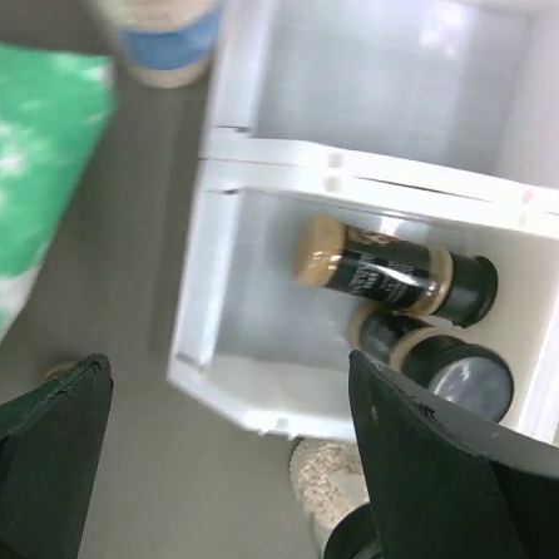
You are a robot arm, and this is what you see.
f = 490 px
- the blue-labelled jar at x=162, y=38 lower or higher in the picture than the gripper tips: Higher
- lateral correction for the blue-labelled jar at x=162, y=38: Left: 2.6 centimetres
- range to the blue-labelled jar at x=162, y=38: 18.5 centimetres
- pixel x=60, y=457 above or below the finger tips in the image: Below
